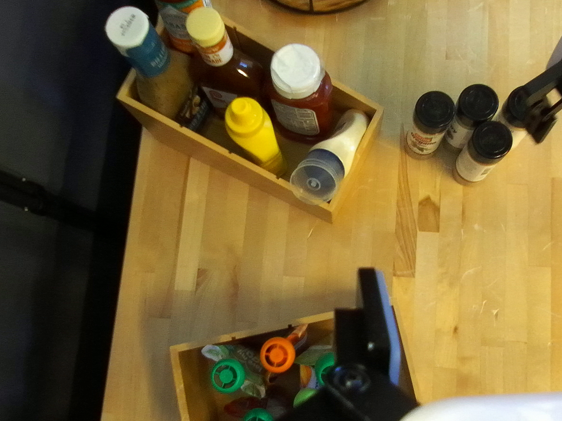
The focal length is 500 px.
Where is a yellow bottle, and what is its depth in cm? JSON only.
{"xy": [250, 129], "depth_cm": 52.2}
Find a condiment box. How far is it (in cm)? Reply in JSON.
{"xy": [209, 147], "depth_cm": 57.1}
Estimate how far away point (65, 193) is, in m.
0.796
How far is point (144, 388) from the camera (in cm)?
62.8
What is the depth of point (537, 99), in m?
0.426
